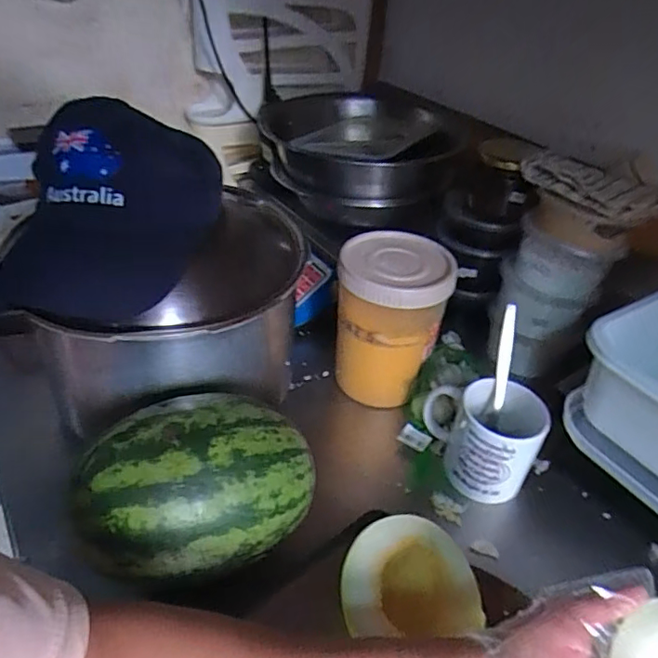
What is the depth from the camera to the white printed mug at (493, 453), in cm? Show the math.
Edges: (422, 420), (551, 420)
Physical span parallel to the image plane ≈ 12.8 cm
Apparent span = 551 − 422 = 129 px
Focal length ≈ 530 px
Distance from the camera = focal length × physical span ÷ apparent span = 530 × 12.8 ÷ 129 = 52.6 cm
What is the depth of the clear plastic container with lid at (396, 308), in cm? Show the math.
Edges: (396, 230), (396, 408)
Physical span parallel to the image plane ≈ 19.9 cm
Apparent span = 408 − 230 = 178 px
Distance from the camera = focal length × physical span ÷ apparent span = 530 × 19.9 ÷ 178 = 59.3 cm
